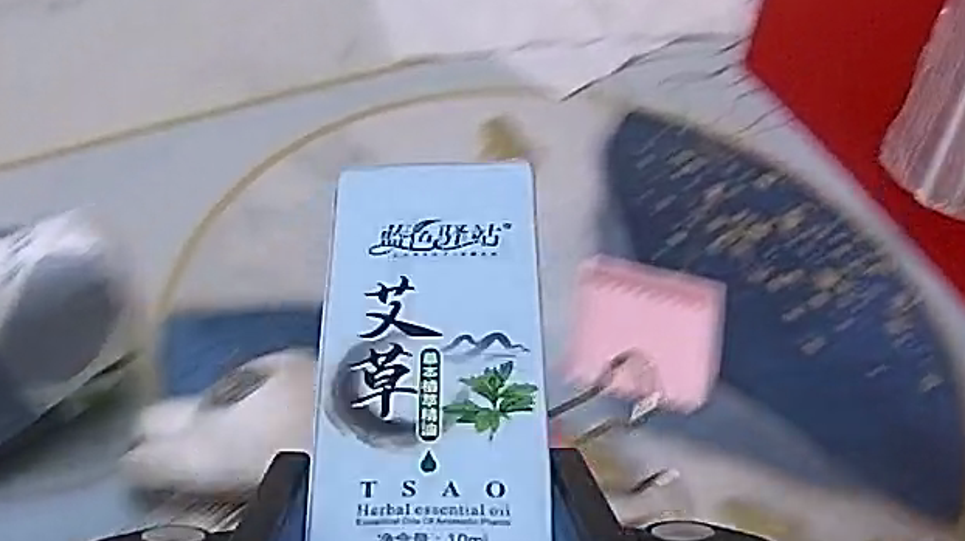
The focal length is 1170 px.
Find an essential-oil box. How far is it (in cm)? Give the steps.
Location: (433, 419)
Edge pixels: (315, 425), (546, 425)
Apparent span = 546 - 315 = 231 px
True span ≈ 2.9 cm
Depth = focal length * true span / apparent span = 1170 * 2.9 / 231 = 14.7 cm
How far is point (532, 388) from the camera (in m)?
0.144
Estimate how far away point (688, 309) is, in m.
0.347
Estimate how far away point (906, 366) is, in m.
0.342
